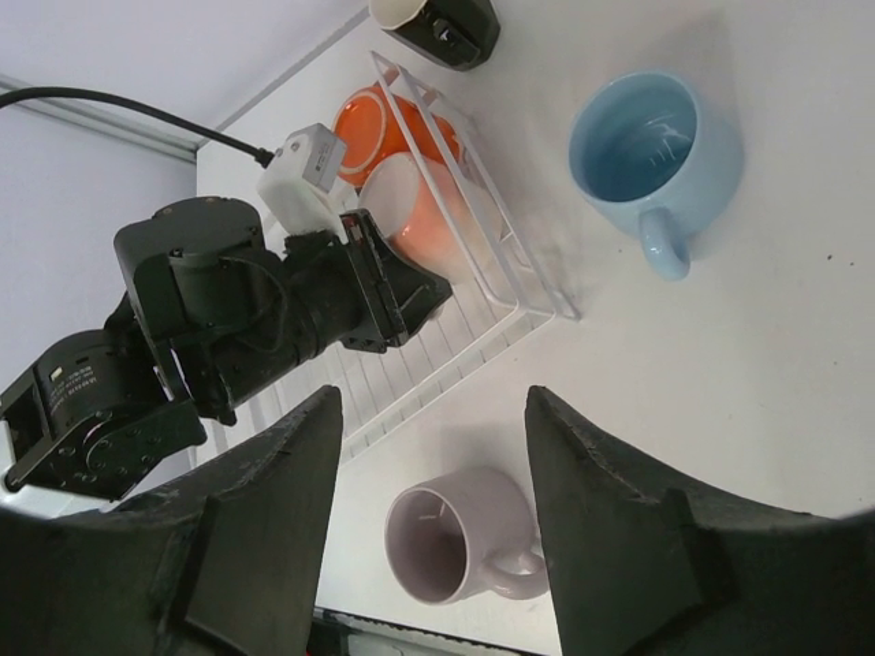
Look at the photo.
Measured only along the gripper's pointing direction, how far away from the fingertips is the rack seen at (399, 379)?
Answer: 0.234 m
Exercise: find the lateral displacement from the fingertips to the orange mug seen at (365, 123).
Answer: 0.059 m to the left
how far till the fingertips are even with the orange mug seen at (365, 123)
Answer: 0.328 m
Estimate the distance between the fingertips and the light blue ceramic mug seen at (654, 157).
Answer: 0.346 m
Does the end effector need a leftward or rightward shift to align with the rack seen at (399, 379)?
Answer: Left
